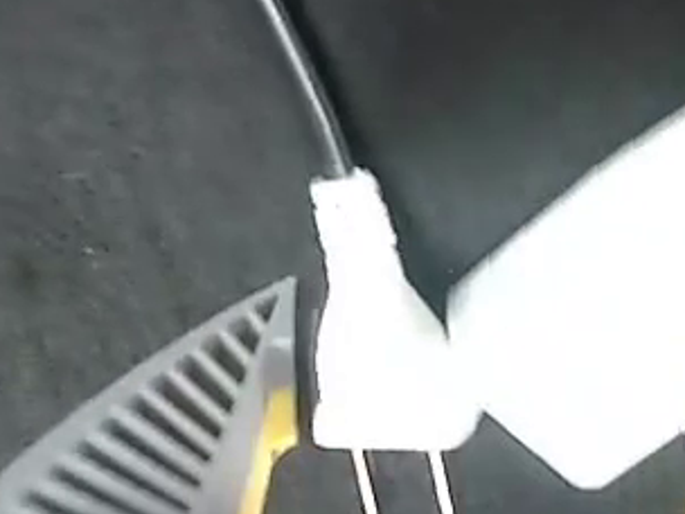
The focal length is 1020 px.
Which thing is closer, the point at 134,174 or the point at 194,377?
the point at 194,377

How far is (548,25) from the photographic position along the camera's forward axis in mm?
135

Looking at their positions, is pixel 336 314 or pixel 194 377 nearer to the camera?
pixel 194 377

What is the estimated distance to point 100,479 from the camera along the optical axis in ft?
0.320

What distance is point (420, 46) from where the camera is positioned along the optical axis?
0.448 feet

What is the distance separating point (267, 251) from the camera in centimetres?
15.1

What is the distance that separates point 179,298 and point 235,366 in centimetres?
4.1

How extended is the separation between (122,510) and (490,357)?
0.195ft

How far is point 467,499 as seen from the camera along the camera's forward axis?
0.557 feet

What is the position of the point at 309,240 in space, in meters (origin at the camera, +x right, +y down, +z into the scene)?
(-0.005, -0.002, 0.150)

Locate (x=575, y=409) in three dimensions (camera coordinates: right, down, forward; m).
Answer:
(0.030, 0.019, 0.135)

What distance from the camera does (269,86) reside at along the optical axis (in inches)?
5.51

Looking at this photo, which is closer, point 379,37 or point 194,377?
point 194,377

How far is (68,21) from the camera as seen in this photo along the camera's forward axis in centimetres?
13.7

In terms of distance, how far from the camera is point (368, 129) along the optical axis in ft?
0.467

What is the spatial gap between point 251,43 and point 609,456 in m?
0.072

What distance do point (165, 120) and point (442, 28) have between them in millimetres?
41

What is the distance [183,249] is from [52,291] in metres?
0.021

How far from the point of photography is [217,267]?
0.153m

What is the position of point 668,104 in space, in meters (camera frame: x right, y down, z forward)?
(0.045, -0.021, 0.139)

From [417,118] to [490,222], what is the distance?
0.019m
